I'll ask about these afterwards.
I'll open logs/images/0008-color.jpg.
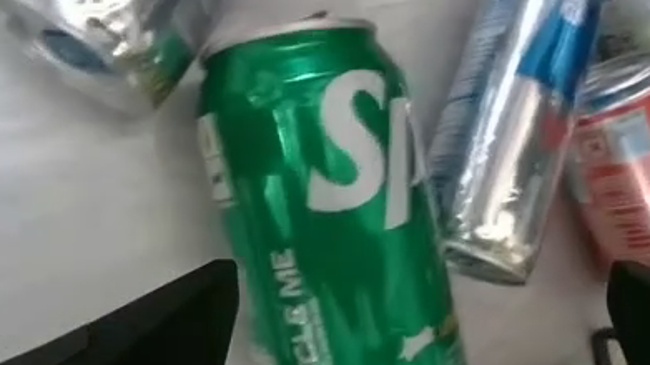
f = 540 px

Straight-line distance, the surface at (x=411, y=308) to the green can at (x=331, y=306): 22 mm.
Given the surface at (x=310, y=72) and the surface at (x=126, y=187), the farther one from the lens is the surface at (x=126, y=187).
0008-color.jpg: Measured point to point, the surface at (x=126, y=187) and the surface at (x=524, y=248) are 132 mm apart.
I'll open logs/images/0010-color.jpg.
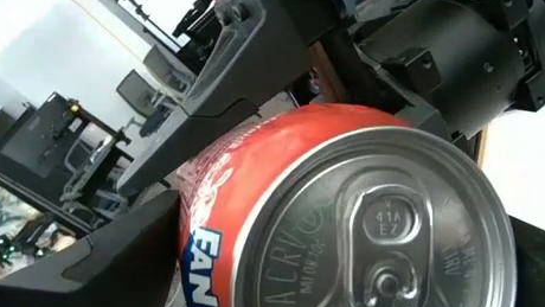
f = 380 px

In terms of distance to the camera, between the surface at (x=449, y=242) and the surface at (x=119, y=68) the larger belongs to the surface at (x=119, y=68).
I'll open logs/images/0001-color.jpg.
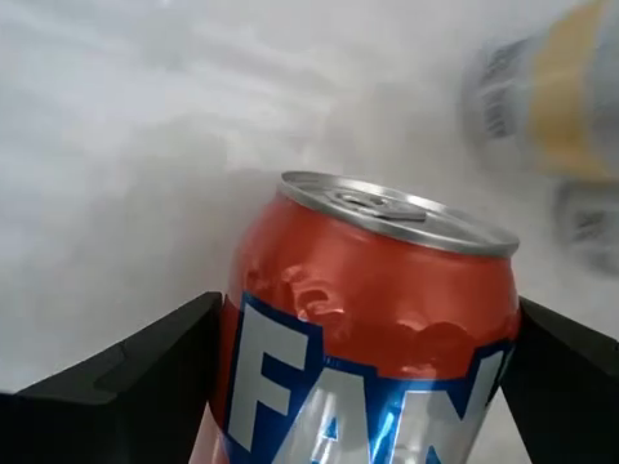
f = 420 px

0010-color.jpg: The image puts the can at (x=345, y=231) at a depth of 72 mm.
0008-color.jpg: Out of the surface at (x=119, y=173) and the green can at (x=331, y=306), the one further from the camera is the surface at (x=119, y=173).
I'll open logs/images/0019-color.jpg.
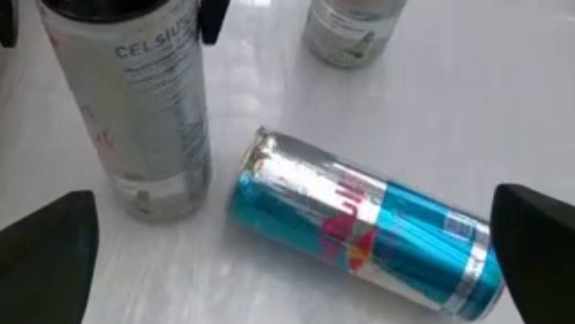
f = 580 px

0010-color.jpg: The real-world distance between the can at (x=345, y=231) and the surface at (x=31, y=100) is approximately 4243 mm.
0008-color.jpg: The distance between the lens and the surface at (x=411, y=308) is 142 mm.
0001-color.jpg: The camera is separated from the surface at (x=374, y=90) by 139 mm.
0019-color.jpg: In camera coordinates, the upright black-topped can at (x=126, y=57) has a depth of 188 mm.
